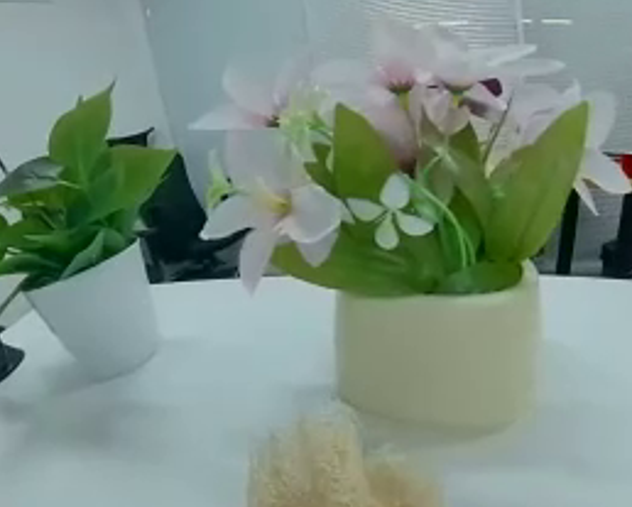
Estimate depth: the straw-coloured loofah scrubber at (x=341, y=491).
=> Around 91 mm
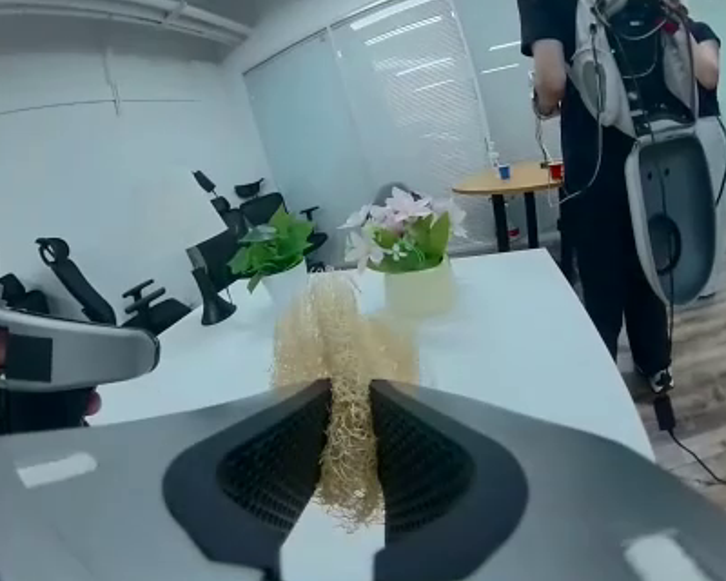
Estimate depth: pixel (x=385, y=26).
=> Around 1628 mm
